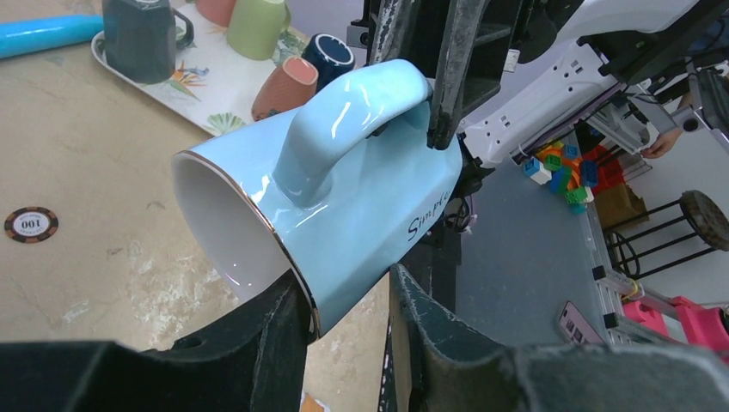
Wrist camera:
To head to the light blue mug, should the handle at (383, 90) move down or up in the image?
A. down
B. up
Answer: A
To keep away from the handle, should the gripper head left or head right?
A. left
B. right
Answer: A
